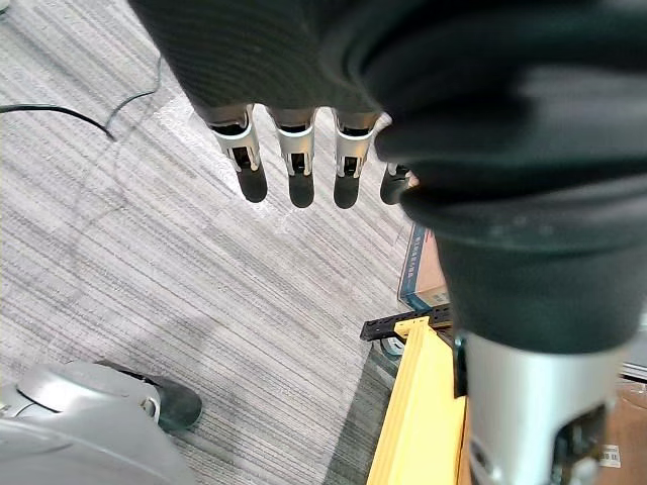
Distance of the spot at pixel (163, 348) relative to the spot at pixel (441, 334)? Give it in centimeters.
53.9
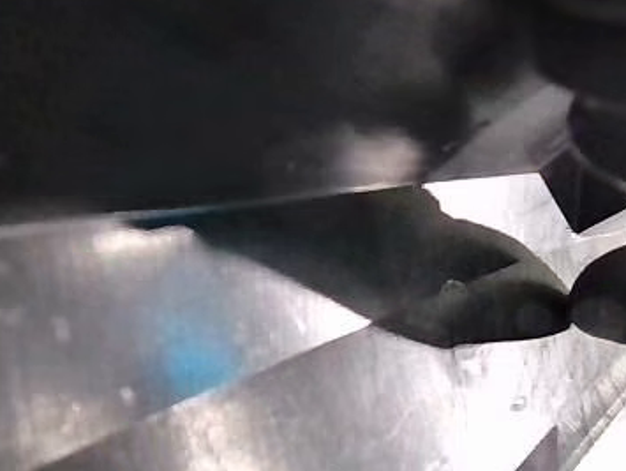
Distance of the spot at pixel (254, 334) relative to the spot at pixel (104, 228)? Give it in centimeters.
2.8
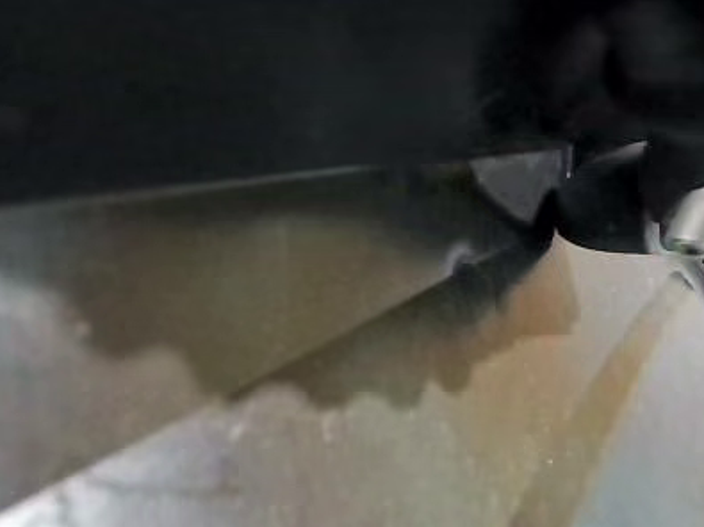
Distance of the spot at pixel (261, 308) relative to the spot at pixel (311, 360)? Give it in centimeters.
1.0
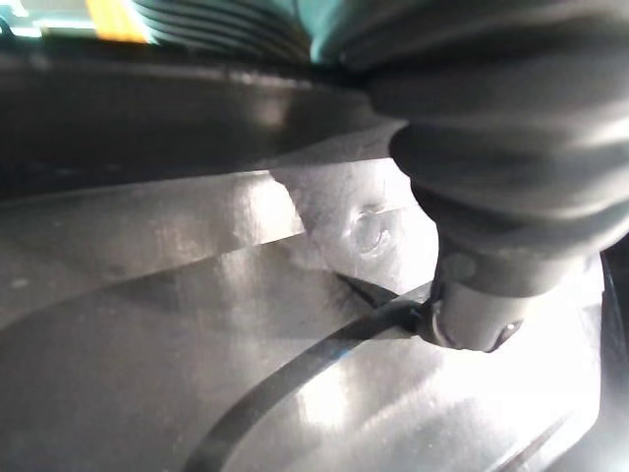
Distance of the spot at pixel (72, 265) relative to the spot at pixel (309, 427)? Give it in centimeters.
7.5
